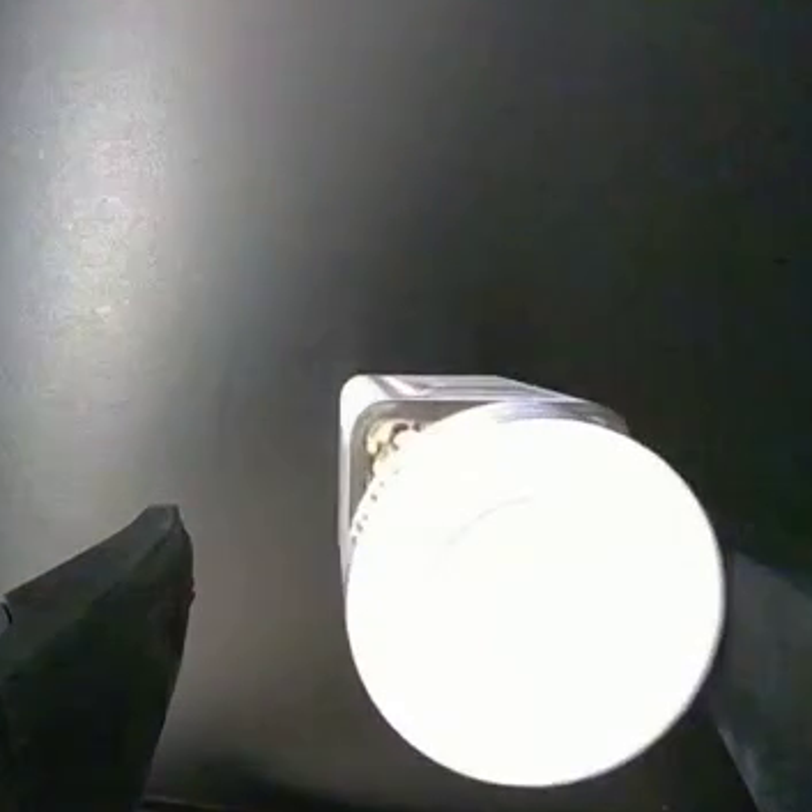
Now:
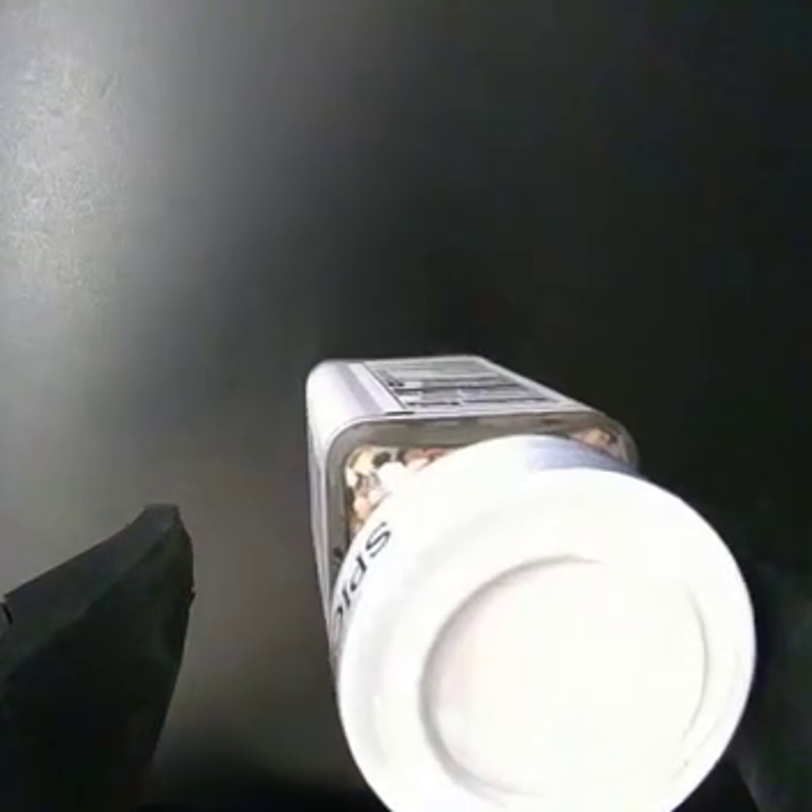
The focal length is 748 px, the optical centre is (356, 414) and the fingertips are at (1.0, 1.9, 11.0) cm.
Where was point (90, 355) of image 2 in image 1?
[131, 362]
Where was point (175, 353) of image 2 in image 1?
[214, 364]
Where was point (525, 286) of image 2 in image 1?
[547, 303]
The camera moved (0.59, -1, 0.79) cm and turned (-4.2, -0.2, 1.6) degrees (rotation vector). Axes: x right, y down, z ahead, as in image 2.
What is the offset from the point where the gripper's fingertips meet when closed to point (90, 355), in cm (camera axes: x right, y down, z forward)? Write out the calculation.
Match in image 1: (131, 362)
Lens distortion: small
With the camera's turn undone = (131, 362) rotated by (4.2, 0.2, -1.6) degrees = (130, 313)
Parallax in y = 313 − 355 = -42 px
Pixels from centre = 313 − 414 = -101 px
Depth = (focal length × move down − pixels from centre × move ahead) / parallax = (748 × (-1) − (-101) × 0.79) / (-42) = (-748 − (-79.79)) / (-42) = -668.21 / (-42) = 15.9 cm
Right of the camera = (x − centre x) × depth / focal length = (90 − 356) × 15.9 / 748 = -5.7 cm
Down from the camera = (y − centre y) × depth / focal length = (355 − 414) × 15.9 / 748 = -1.3 cm
From the fingertips = (right, down, depth) − fingertips = (-5.7, -1.3, 15.9) − (1.0, 1.9, 11.0) = (-6.7, -3.2, 4.9) cm
Is that point where the fingertips would close? no
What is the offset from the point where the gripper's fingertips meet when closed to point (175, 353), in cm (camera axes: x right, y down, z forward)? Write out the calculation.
Match in image 1: (214, 364)
Lens distortion: small
With the camera's turn undone = (214, 364) rotated by (4.2, 0.2, -1.6) degrees = (214, 313)
Parallax in y = 313 − 353 = -40 px
Pixels from centre = 313 − 414 = -101 px
Depth = (focal length × move down − pixels from centre × move ahead) / parallax = (748 × (-1) − (-101) × 0.79) / (-40) = (-748 − (-79.79)) / (-40) = -668.21 / (-40) = 16.7 cm
Right of the camera = (x − centre x) × depth / focal length = (175 − 356) × 16.7 / 748 = -4.0 cm
Down from the camera = (y − centre y) × depth / focal length = (353 − 414) × 16.7 / 748 = -1.4 cm
From the fingertips = (right, down, depth) − fingertips = (-4.0, -1.4, 16.7) − (1.0, 1.9, 11.0) = (-5.0, -3.3, 5.7) cm
Is that point where the fingertips would close? no
